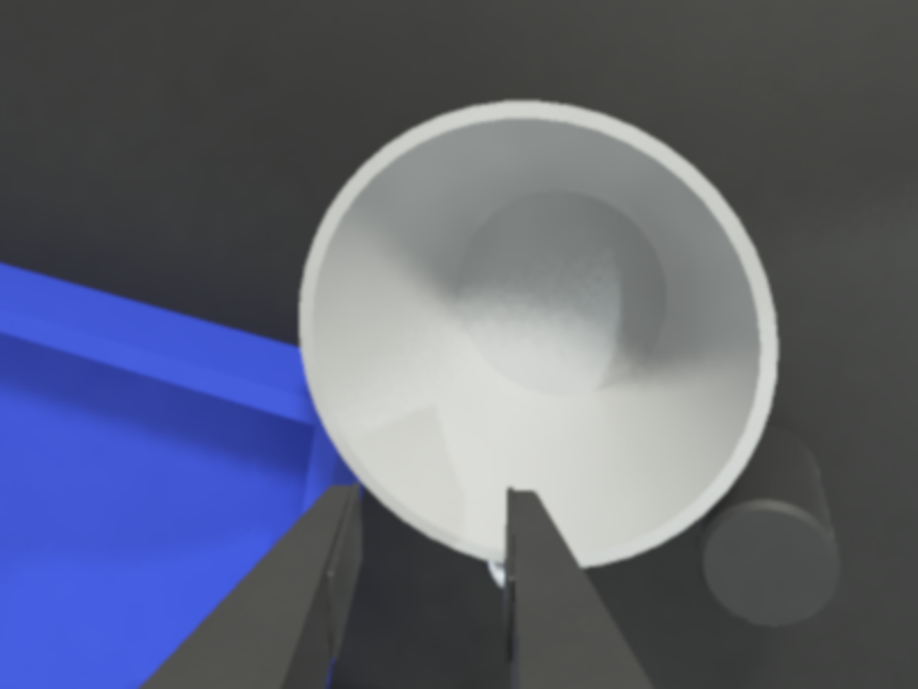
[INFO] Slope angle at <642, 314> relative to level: 0°
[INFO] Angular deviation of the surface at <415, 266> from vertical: 25°
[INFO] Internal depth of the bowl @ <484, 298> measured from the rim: 4 cm
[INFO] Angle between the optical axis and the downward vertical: 23°
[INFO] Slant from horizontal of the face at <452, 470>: 65°
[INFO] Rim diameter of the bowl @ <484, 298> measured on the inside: 9 cm
